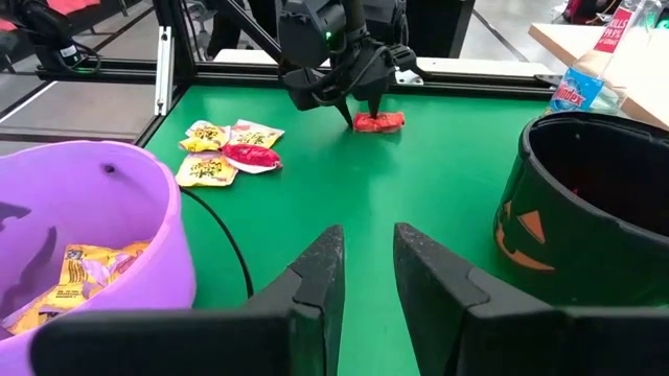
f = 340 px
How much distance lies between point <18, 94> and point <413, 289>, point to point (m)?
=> 2.920 m
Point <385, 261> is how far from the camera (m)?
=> 0.360 m
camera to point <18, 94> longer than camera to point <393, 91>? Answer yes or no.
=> yes
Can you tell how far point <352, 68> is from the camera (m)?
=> 0.460 m
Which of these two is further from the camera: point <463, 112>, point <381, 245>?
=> point <463, 112>
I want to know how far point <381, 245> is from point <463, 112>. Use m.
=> 0.349 m
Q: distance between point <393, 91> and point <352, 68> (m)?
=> 0.204 m
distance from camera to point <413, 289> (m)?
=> 0.086 m
